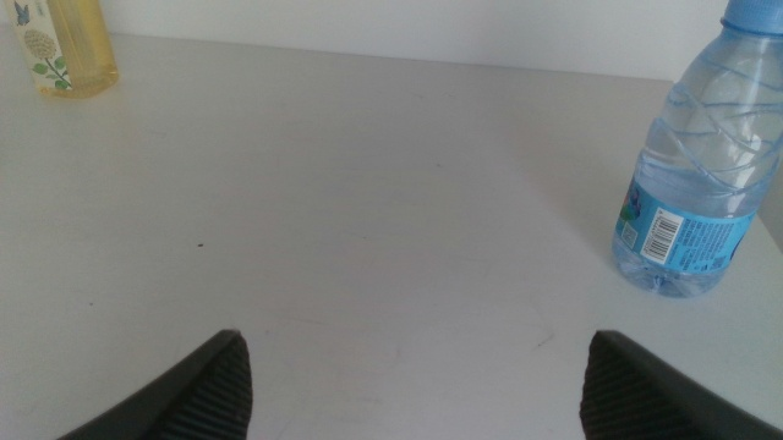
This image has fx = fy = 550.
Straight-line distance, gripper fingertips to the bottle near (711, 152)?
a) 5 centimeters b) 23 centimeters c) 11 centimeters d) 3 centimeters
=> b
